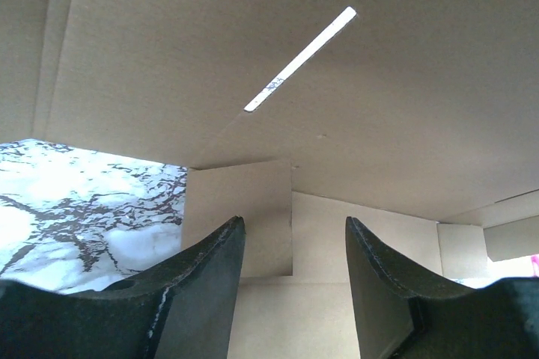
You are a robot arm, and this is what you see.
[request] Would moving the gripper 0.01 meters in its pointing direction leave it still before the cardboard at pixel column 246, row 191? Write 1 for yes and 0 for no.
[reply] 1
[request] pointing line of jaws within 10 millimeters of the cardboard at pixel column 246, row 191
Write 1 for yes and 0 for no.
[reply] 0
